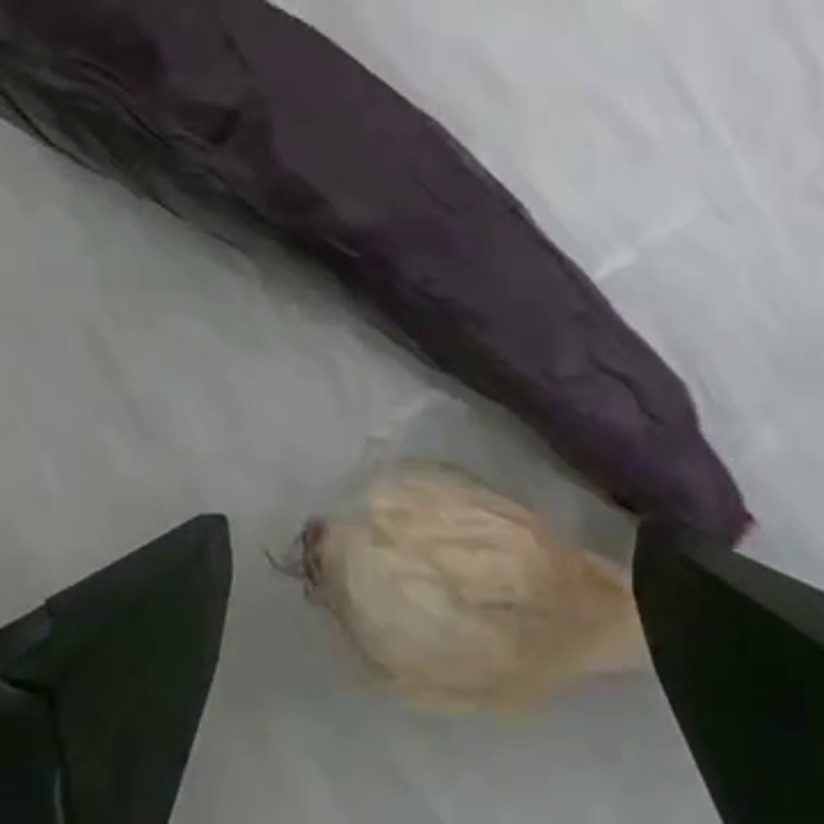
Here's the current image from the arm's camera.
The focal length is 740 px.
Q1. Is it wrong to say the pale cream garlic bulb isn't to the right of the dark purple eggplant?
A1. yes

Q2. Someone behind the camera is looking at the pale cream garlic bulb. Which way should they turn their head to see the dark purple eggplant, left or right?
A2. left

